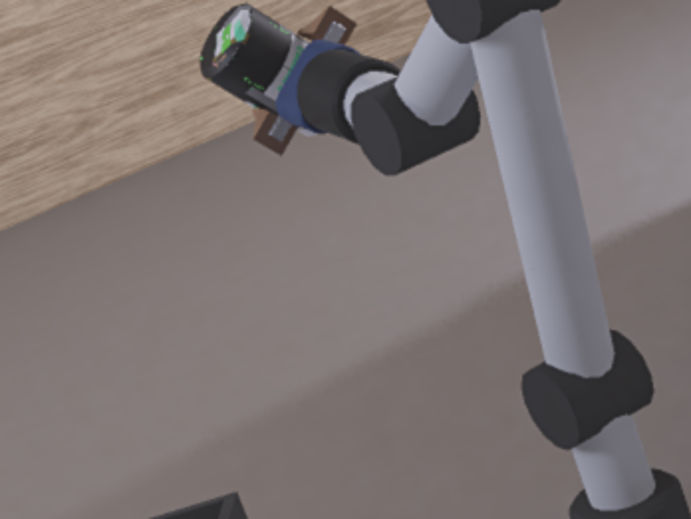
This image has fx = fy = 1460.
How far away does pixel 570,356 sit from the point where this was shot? approximately 99.7cm
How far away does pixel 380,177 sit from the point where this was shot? approximately 266.6cm
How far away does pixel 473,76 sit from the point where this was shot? approximately 95.9cm
